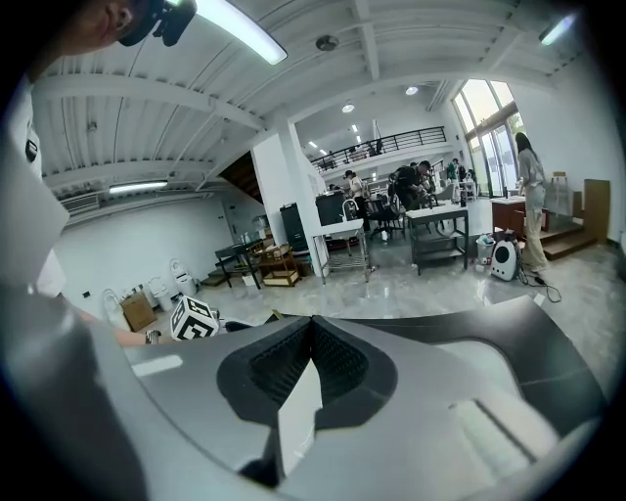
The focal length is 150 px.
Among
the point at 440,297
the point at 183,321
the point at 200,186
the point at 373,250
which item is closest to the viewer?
the point at 183,321

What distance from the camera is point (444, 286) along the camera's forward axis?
52.94 inches

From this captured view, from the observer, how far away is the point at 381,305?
1.449 metres

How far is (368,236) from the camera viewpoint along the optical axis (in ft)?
9.857

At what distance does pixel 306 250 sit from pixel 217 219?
3.749 m

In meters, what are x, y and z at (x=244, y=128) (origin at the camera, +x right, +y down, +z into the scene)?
(-1.251, -2.119, 2.115)

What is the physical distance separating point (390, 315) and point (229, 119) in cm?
344.8

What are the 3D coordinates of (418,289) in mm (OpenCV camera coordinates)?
(1213, 497, 1483)

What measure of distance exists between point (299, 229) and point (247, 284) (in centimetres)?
157.8

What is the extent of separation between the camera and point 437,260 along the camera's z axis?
6.054ft

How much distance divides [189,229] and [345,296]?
4703 millimetres

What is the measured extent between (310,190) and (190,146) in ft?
7.952

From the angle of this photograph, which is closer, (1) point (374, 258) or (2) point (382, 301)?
(2) point (382, 301)

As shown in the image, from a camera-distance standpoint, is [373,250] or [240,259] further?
[240,259]

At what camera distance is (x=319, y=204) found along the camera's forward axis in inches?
101.64

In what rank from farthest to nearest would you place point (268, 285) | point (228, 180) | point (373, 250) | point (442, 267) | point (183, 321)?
point (228, 180) → point (268, 285) → point (373, 250) → point (442, 267) → point (183, 321)

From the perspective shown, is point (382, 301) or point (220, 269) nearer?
point (382, 301)

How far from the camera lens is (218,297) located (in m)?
2.657

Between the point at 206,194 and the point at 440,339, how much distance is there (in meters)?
5.497

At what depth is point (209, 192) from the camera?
3.976 meters

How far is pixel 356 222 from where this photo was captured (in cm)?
206.6

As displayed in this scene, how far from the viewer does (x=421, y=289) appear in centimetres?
146.1

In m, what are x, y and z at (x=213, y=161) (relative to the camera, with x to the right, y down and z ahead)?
(-2.318, -1.962, 2.795)
